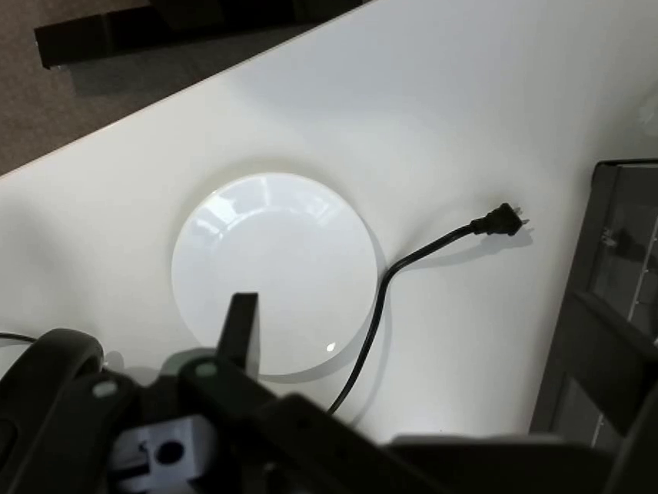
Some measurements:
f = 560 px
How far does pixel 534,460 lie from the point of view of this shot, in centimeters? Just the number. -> 9.3
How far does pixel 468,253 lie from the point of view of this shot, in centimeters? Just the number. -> 49.3
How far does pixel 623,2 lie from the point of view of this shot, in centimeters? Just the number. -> 47.6
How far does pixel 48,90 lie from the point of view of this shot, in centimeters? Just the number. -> 122.0
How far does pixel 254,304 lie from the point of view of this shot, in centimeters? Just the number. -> 14.3
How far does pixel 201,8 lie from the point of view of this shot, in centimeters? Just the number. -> 106.1
